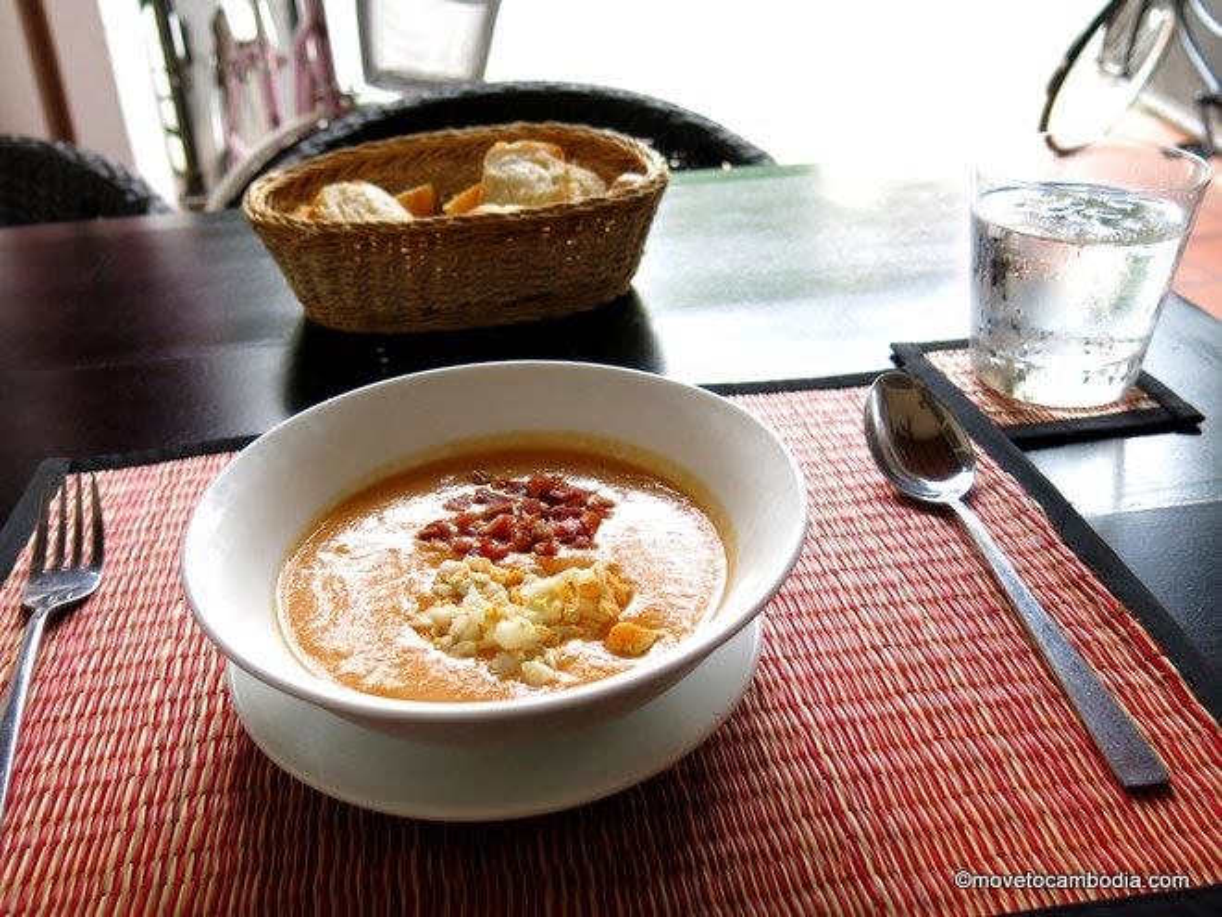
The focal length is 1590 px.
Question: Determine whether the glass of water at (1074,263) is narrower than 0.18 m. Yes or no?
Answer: yes

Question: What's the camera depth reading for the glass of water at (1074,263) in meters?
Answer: around 0.615 m

